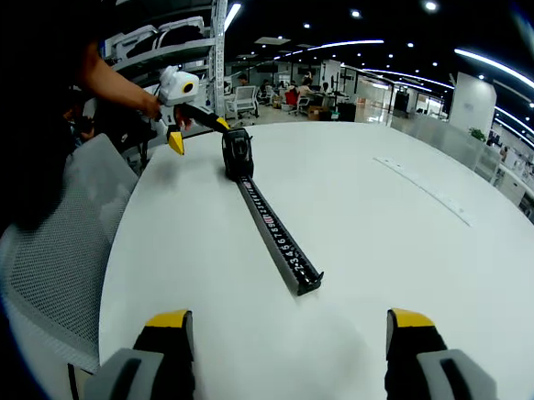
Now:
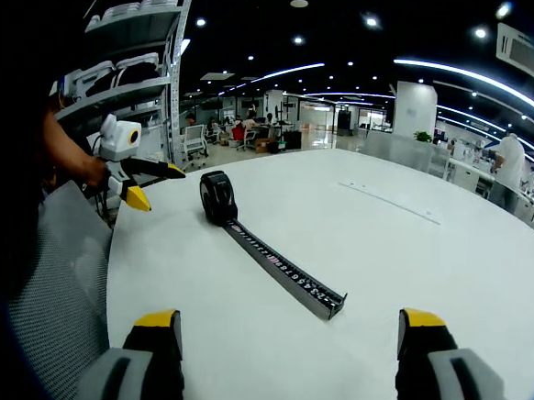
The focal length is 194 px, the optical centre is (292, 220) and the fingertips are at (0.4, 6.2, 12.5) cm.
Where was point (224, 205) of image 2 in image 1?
[239, 161]
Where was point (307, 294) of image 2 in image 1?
[285, 262]
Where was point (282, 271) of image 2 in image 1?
[271, 233]
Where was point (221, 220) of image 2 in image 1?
[235, 175]
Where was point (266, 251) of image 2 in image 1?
[265, 211]
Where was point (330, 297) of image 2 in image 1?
[306, 271]
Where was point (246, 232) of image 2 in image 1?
[254, 189]
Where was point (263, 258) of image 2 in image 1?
[259, 217]
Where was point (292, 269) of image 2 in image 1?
[282, 233]
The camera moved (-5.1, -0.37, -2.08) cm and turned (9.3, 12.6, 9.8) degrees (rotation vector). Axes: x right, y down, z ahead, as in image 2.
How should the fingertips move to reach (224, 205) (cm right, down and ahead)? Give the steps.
Same point in image 1: (239, 161)
Lens distortion: small
With the camera's turn undone = (239, 161) rotated by (-9.3, -12.6, -9.8) degrees = (185, 204)
Disparity in x = 185 - 224 = -39 px
Pixels from centre = 185 - 292 = -107 px
Depth = (focal length × move right - pixels from centre × move ahead) / disparity = (194 × (-5.1) - (-107) × (-2.08)) / (-39) = (-989.4 - 222.56) / (-39) = -1211.96 / (-39) = 31.1 cm
Right of the camera ≈ -11.3 cm
Down from the camera ≈ -2.4 cm
Offset = (right, down, depth) - fingertips = (-11.3, -2.4, 31.1) - (0.4, 6.2, 12.5) = (-11.7, -8.6, 18.6) cm
If I closed now, would that point be between the fingertips? no
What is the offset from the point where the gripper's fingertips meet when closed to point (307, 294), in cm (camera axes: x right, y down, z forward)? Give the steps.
Same point in image 1: (285, 262)
Lens distortion: small
With the camera's turn undone = (285, 262) rotated by (-9.3, -12.6, -9.8) degrees = (251, 303)
Disparity in x = 251 - 307 = -56 px
Pixels from centre = 251 - 292 = -41 px
Depth = (focal length × move right - pixels from centre × move ahead) / disparity = (194 × (-5.1) - (-41) × (-2.08)) / (-56) = (-989.4 - 85.28) / (-56) = -1074.68 / (-56) = 19.2 cm
Right of the camera ≈ 1.6 cm
Down from the camera ≈ 7.6 cm
Offset = (right, down, depth) - fingertips = (1.6, 7.6, 19.2) - (0.4, 6.2, 12.5) = (1.2, 1.4, 6.7) cm
If I closed now, would that point be between the fingertips? no
